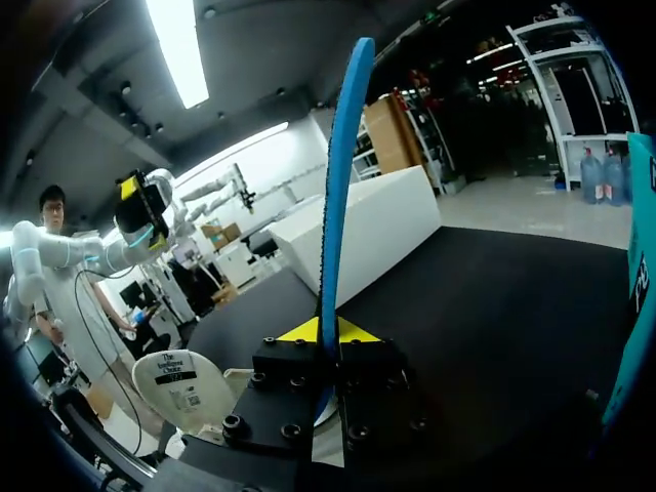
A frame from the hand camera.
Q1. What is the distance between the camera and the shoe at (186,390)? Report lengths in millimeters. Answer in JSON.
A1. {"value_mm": 111}

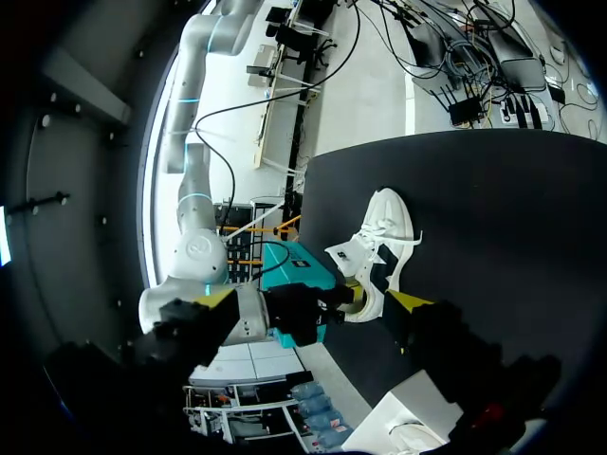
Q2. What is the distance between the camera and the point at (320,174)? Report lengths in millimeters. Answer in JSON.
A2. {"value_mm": 774}

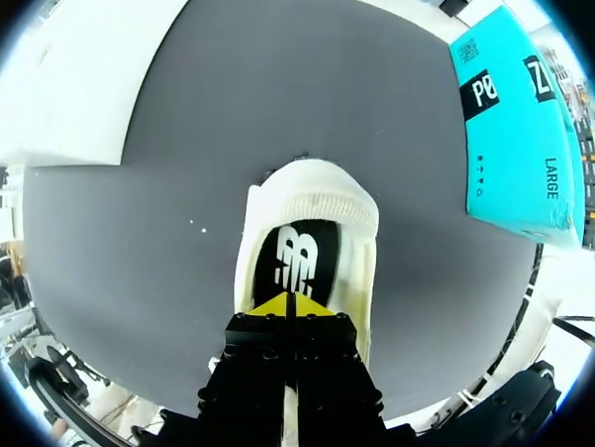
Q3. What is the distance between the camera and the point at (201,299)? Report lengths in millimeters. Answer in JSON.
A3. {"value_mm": 184}

